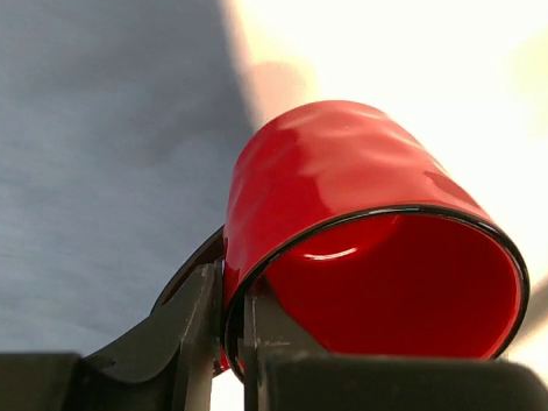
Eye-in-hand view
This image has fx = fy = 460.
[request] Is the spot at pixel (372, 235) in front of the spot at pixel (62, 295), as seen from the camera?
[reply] yes
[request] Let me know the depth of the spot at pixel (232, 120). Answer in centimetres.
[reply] 25.4
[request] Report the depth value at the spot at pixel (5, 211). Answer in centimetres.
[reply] 20.8
